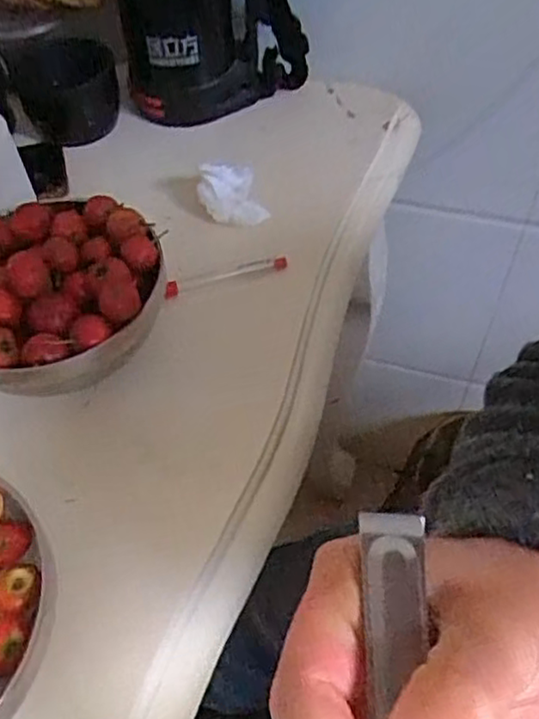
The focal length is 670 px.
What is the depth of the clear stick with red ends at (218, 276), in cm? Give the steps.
Opposite edges: (165, 291), (287, 260)
True span ≈ 9.5 cm
Apparent span = sqrt((287 - 165)^2 + (291 - 260)^2) = 126 px
Depth = focal length * true span / apparent span = 670 * 9.5 / 126 = 50.5 cm
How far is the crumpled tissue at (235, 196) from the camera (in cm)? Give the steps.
Opposite edges: (205, 211), (268, 211)
True span ≈ 5.1 cm
Apparent span = 268 - 205 = 63 px
Depth = focal length * true span / apparent span = 670 * 5.1 / 63 = 54.2 cm
